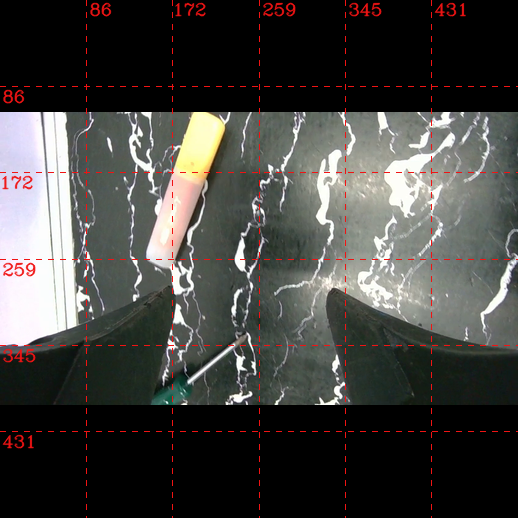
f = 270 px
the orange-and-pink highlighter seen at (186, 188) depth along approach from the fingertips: 7.8 centimeters
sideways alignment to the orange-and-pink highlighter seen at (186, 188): left by 4.6 centimeters
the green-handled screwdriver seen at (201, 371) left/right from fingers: left by 4.6 centimeters
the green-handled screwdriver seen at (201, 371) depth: 23.8 centimeters
